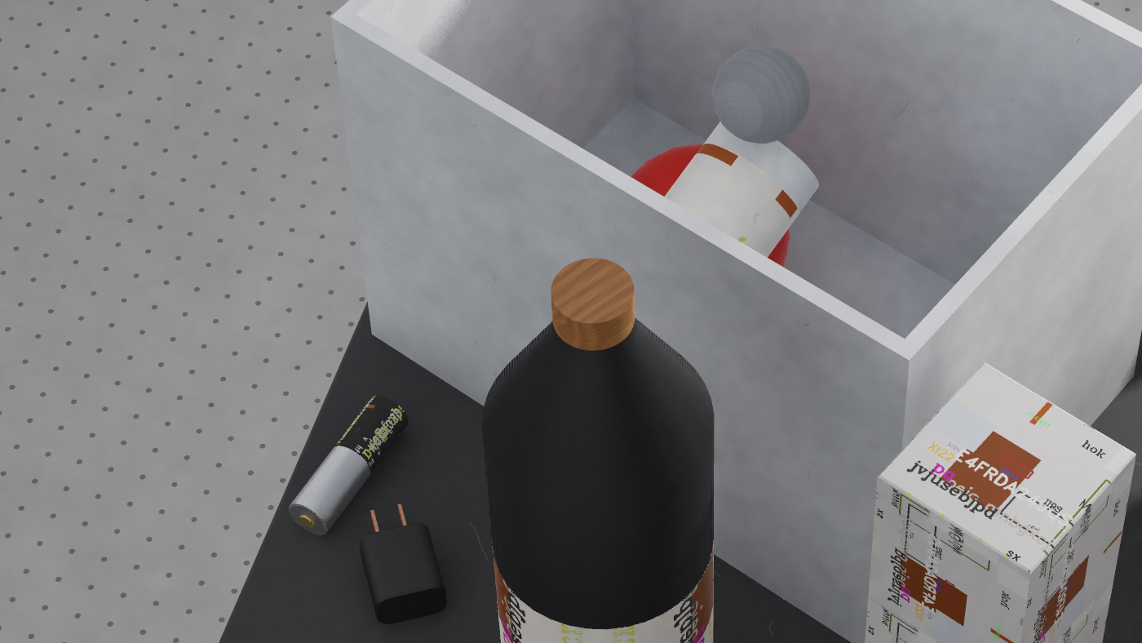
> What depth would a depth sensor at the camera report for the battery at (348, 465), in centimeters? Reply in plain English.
The battery at (348, 465) sits 148 centimeters from the camera.
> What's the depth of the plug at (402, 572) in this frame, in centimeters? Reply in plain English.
Seen from the camera, the plug at (402, 572) lies at a depth of 144 centimeters.
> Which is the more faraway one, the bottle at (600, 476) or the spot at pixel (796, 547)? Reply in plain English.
In terms of distance to the camera, between the bottle at (600, 476) and the spot at pixel (796, 547) the larger belongs to the spot at pixel (796, 547).
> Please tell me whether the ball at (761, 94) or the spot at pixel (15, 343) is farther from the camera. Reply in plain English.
Of the ball at (761, 94) and the spot at pixel (15, 343), the more distant from the viewpoint is the spot at pixel (15, 343).
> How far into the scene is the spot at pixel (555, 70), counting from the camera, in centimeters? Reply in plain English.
The spot at pixel (555, 70) is at a depth of 155 centimeters.
